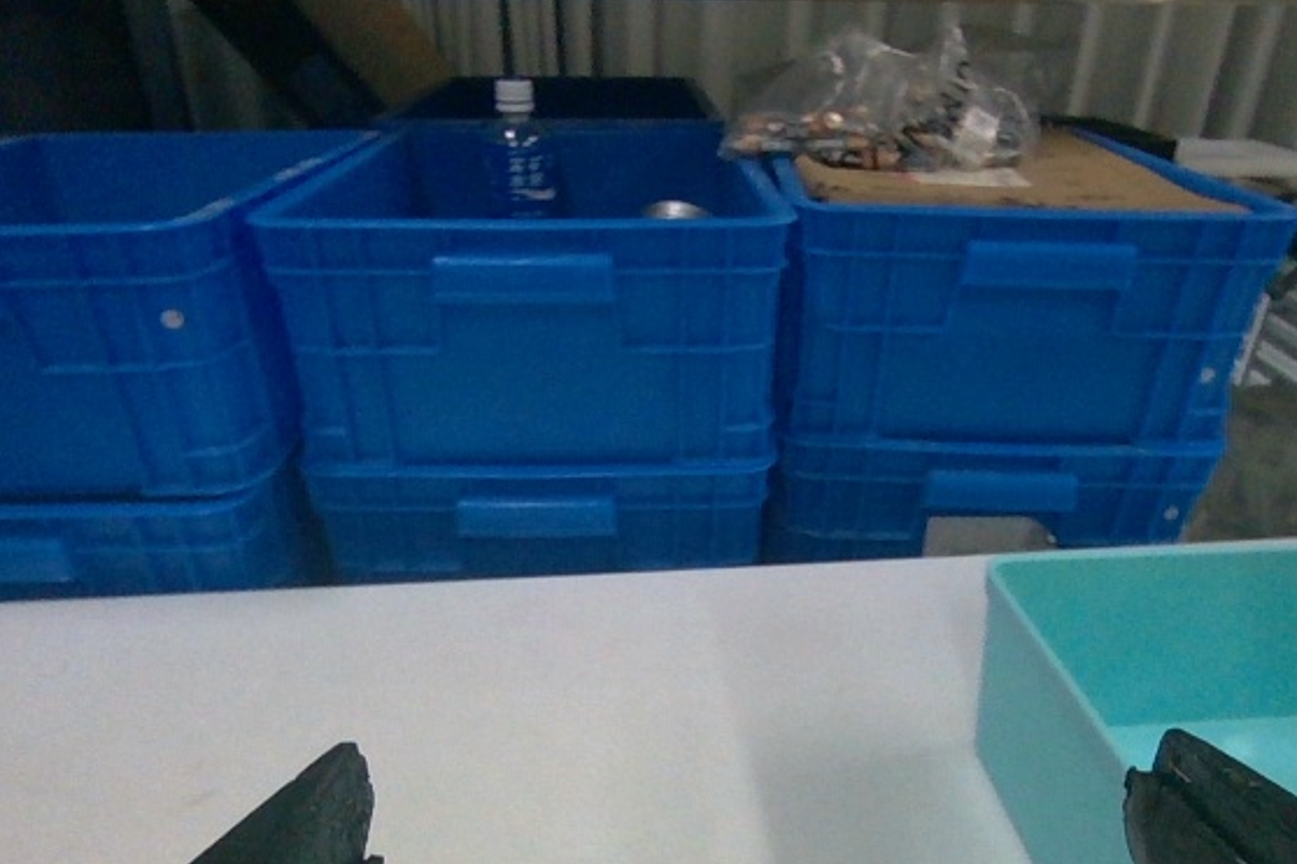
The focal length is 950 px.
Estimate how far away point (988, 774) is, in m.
0.44
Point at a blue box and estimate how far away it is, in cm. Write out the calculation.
Pixel: (604, 334)
Opposite edges: (281, 297), (777, 291)
Size in pixels = √((777 - 281)² + (297 - 291)²) = 496 px
Real size ≈ 29.4 cm
Depth = focal length · real size / size in pixels = 950 · 29.4 / 496 = 56.3 cm
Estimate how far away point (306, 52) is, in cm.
124.3
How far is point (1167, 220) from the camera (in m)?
0.58
